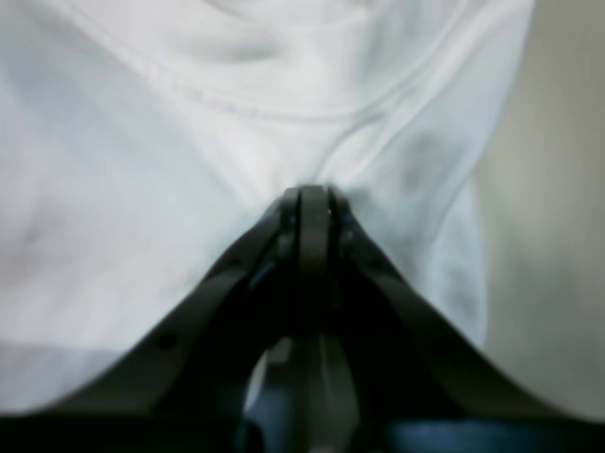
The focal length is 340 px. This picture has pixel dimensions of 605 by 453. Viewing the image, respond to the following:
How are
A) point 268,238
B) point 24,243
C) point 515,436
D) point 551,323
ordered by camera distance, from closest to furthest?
point 515,436 < point 268,238 < point 24,243 < point 551,323

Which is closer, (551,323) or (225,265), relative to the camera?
(225,265)

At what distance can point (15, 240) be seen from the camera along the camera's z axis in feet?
0.425

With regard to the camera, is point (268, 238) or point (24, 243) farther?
point (24, 243)

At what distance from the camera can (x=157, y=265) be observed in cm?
14.1

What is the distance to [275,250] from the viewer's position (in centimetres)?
9.3

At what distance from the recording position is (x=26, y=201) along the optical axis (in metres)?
0.132

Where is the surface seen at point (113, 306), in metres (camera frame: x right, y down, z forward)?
(-0.075, 0.032, 0.137)

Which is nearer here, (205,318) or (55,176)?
(205,318)

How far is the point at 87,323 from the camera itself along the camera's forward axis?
0.135m

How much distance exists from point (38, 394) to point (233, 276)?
0.107 metres

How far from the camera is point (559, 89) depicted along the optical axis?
0.619ft

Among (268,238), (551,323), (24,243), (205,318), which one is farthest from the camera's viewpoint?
(551,323)

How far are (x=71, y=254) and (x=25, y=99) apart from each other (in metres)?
0.063

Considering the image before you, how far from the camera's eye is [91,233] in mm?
137

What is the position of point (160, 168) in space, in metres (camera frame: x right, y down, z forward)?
(-0.057, -0.024, 0.141)

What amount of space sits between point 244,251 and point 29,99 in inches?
4.61

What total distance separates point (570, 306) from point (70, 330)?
9.66 inches

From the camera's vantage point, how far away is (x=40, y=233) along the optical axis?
5.21 inches

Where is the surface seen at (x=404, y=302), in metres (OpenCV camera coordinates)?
(0.022, 0.016, 0.072)

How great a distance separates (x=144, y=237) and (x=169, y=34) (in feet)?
0.265

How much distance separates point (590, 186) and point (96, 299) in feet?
0.846

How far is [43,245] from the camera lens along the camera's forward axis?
0.133 meters
